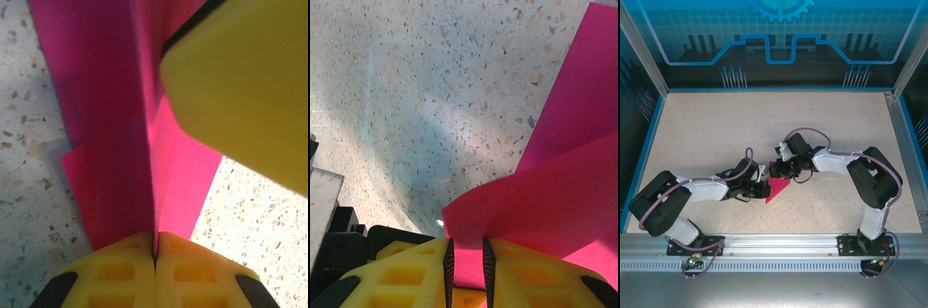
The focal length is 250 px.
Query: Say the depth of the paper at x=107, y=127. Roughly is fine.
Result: Roughly 83mm from the viewpoint.
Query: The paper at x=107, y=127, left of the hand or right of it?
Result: Left.
